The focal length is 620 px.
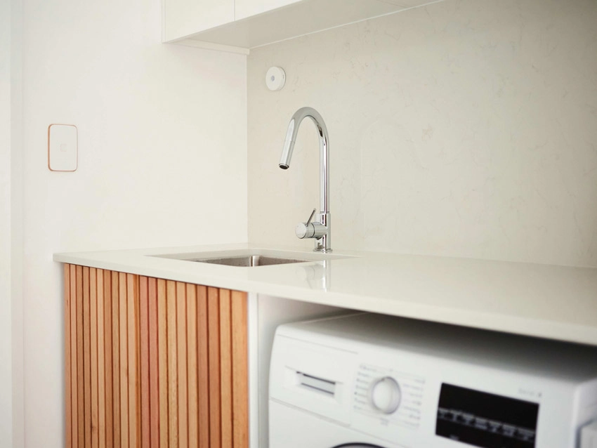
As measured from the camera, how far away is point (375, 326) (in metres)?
1.26

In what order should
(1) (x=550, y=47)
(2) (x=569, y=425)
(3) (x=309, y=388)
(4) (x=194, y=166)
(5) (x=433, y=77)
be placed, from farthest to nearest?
1. (4) (x=194, y=166)
2. (5) (x=433, y=77)
3. (1) (x=550, y=47)
4. (3) (x=309, y=388)
5. (2) (x=569, y=425)

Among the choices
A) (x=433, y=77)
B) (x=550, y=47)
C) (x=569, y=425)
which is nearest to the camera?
(x=569, y=425)

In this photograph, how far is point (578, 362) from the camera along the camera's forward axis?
0.94m

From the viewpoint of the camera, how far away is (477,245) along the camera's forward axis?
1646 millimetres

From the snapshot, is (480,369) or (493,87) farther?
(493,87)

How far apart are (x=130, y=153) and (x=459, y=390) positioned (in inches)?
59.2

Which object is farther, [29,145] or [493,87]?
[29,145]

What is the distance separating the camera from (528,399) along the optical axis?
0.85m

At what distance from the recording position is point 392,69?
1.85 meters

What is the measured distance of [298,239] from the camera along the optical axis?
2.20 m

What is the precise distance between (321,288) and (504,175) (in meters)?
0.70

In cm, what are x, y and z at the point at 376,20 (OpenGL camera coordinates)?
(24, 62, -190)

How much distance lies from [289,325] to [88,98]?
1.16 meters

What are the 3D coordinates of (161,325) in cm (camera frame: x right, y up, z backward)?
(-33, -25, -151)

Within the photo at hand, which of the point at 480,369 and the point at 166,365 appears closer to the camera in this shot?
the point at 480,369

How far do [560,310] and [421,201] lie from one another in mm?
919

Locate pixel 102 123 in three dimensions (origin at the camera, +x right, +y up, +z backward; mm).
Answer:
(-641, 329, -2033)

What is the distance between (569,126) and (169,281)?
100cm

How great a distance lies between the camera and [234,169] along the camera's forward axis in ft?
7.81

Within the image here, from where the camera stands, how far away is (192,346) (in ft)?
4.63

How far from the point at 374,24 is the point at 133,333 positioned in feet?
3.76

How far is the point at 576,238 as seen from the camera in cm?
144
